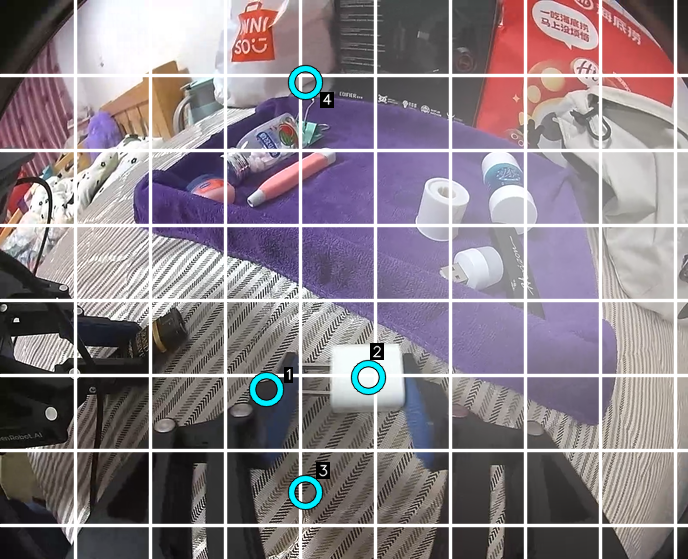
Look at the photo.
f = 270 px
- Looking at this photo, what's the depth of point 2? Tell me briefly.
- 3.9 inches.
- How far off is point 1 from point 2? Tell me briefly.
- 1.5 inches or so.
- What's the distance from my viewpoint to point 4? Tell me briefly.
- Somewhere near 11.8 inches.
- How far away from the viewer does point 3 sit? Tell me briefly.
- About 3.6 inches from the camera.
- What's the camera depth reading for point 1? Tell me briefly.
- Depth: 3.5 inches.
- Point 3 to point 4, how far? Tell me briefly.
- Estimated: 18.0 inches.
